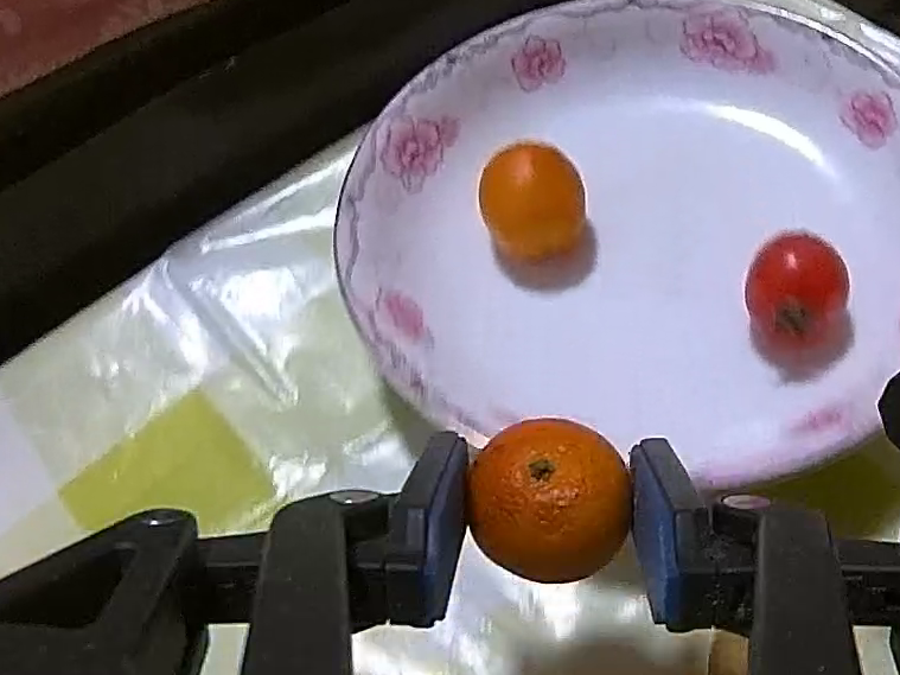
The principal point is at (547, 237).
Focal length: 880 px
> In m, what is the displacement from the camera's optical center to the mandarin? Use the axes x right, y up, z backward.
[0.000, -0.041, -0.138]
